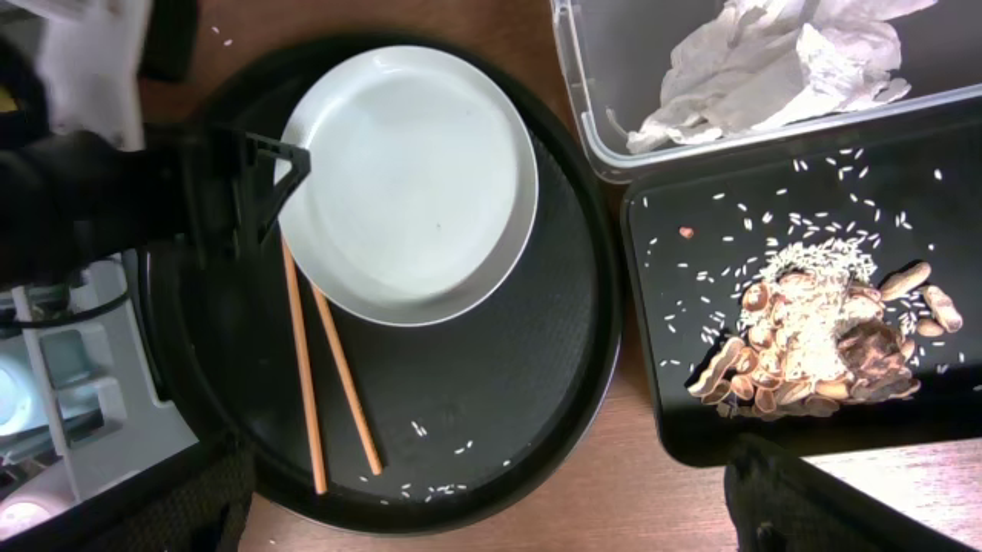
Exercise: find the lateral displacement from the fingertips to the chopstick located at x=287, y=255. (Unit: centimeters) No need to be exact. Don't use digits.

Left by fifteen centimetres.

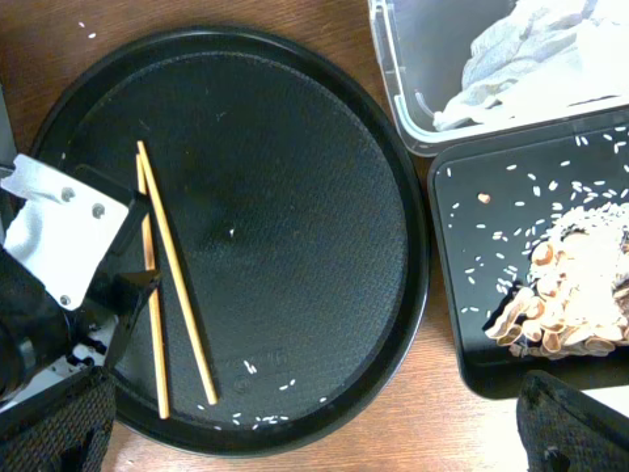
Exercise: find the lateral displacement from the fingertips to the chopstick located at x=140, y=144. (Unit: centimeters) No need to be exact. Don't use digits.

Left by fifteen centimetres.

